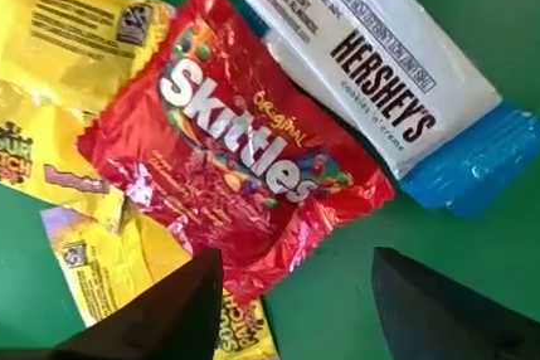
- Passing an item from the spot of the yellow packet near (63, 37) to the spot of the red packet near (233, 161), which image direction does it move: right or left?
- right
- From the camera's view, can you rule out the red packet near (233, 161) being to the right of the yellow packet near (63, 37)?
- no
